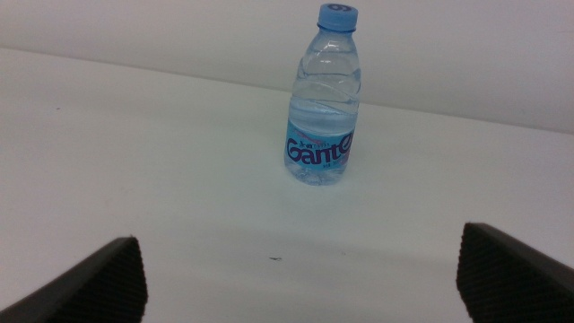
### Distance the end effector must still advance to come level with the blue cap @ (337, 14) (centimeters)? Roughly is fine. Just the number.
22

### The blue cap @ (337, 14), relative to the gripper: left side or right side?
right

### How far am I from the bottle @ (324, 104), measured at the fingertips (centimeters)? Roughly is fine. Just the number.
24

